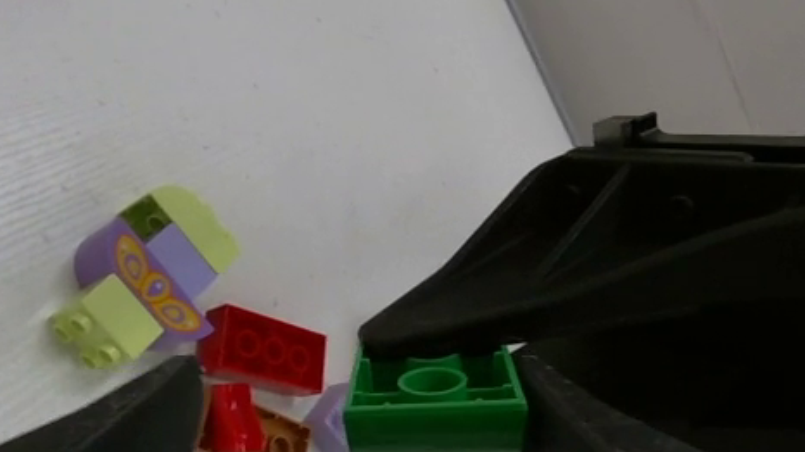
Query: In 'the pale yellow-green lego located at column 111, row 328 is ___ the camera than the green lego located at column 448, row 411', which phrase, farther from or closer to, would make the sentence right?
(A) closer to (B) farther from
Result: B
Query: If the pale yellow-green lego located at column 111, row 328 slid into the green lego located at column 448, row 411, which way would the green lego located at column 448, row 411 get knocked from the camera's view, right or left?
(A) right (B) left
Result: A
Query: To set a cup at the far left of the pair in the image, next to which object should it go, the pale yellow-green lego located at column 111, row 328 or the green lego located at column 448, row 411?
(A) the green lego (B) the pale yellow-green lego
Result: B
